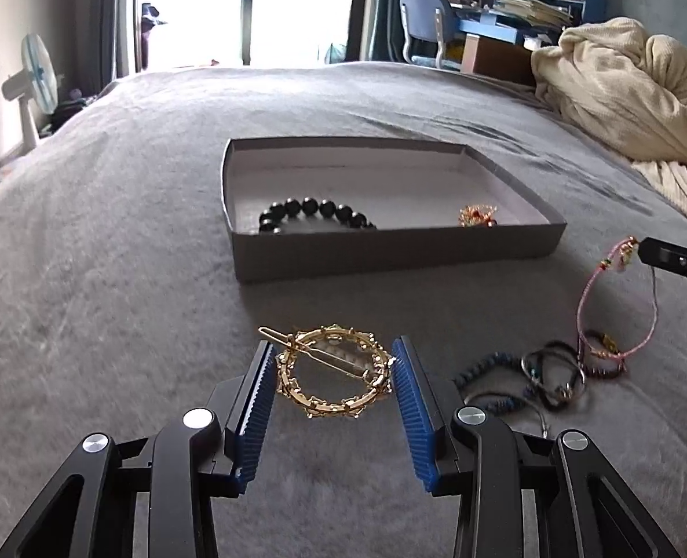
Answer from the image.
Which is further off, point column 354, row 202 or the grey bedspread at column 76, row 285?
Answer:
I think point column 354, row 202.
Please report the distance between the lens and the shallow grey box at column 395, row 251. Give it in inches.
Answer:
Roughly 9.4 inches from the viewpoint.
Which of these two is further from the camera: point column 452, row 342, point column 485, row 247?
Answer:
Point column 485, row 247 is the farther one.
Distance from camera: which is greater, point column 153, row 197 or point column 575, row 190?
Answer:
The farther one is point column 575, row 190.
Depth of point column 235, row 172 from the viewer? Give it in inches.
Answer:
Roughly 13.5 inches.
